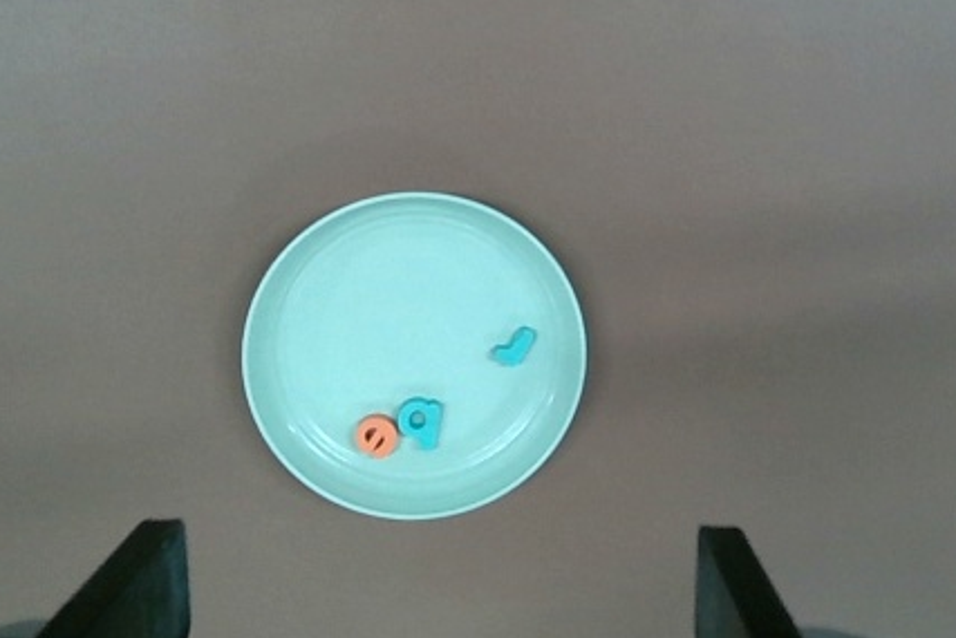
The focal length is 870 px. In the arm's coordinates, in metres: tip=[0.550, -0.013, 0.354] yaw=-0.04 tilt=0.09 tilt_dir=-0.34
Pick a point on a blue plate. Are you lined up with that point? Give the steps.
Blue plate: pixel (419, 310)
Going straight down, the gripper lands at: (432, 246)
Gap right in the picture: about -0.008 m
Gap up in the picture: about -0.039 m
Picture right, in the arm's axes = (cos(yaw), sin(yaw)) = (cos(-0.04), sin(-0.04)) = (0.999, -0.040)
Picture up, in the arm's axes = (-sin(yaw), cos(yaw)) = (0.040, 0.999)
Move = gap right * picture right + gap up * picture up = -0.008 * (0.999, -0.040) + (-0.039) * (0.040, 0.999) = (-0.010, -0.039) m
Goal = tip + move = (0.550, -0.013) + (-0.010, -0.039) = (0.540, -0.052) m
Distance to move = sqrt((-0.010)^2 + (-0.039)^2) = 0.040 m
Lined up (within 0.02 m)? 0.040 >= 0.02, so no
